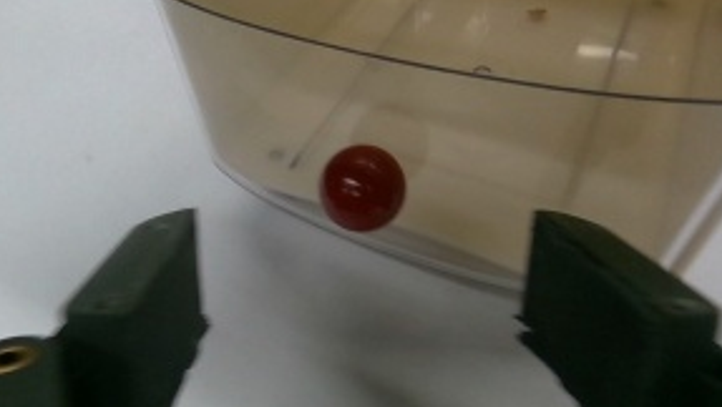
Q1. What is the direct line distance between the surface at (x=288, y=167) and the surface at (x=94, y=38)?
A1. 15.3 centimeters

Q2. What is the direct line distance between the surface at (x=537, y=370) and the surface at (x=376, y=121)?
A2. 8.6 centimeters

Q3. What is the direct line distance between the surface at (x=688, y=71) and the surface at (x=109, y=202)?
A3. 21.9 centimeters

